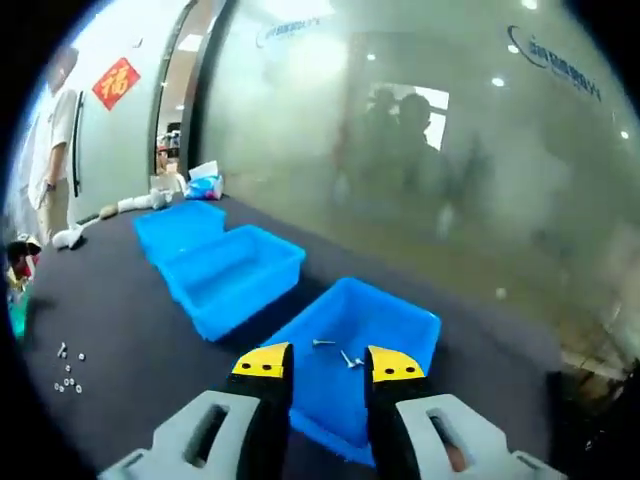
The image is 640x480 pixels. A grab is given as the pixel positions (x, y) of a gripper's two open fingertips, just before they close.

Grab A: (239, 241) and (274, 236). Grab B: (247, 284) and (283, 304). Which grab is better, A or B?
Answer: B

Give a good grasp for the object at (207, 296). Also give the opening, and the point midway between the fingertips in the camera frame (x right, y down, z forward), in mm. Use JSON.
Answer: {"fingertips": [[170, 313], [197, 303]], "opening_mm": 37, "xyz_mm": [-161, 68, 185]}

